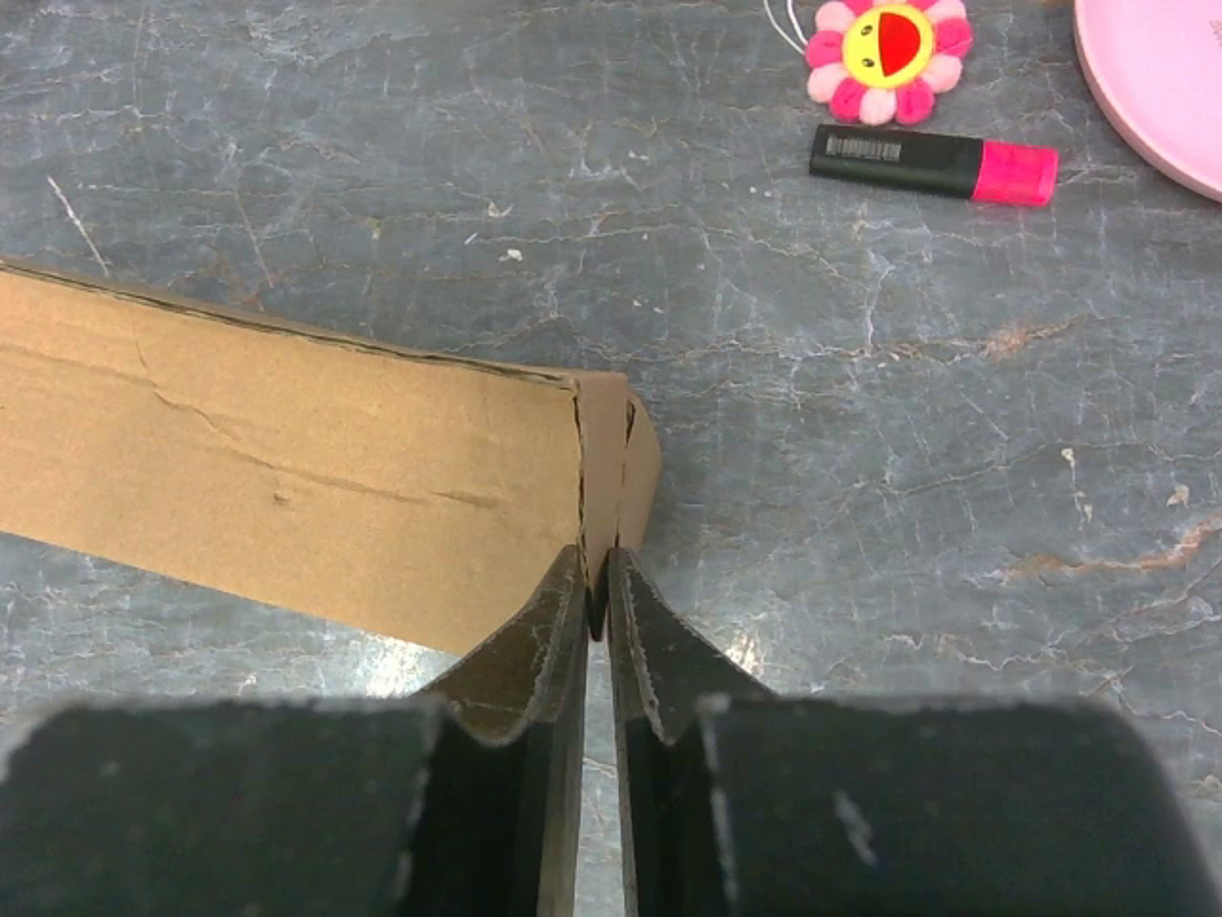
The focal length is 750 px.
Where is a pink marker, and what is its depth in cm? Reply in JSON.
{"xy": [961, 167], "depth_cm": 32.7}
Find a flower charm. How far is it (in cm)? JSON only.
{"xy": [881, 56], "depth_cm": 33.6}
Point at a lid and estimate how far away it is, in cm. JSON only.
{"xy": [1152, 56], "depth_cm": 33.4}
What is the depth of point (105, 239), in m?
0.38
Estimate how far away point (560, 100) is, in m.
0.37
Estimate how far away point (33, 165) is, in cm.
38.8
